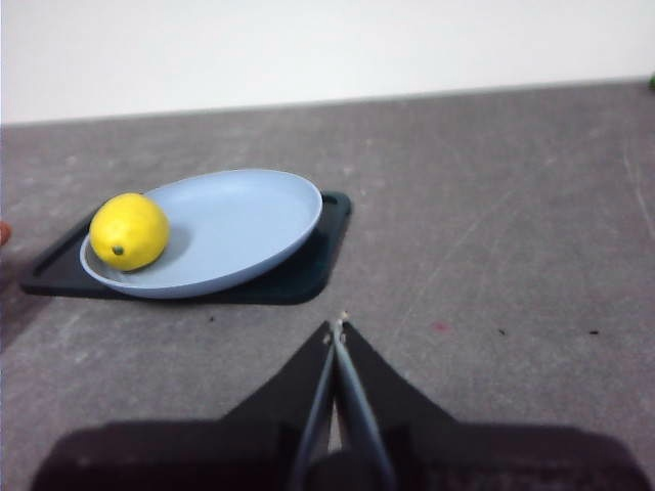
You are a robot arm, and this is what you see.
- How wide is the lemon where the fingers would close on it?
- Roughly 6.1 cm.
- Estimate the distance that separates the lemon at column 129, row 231 and the plate at column 241, row 219.
- Roughly 10.4 cm.
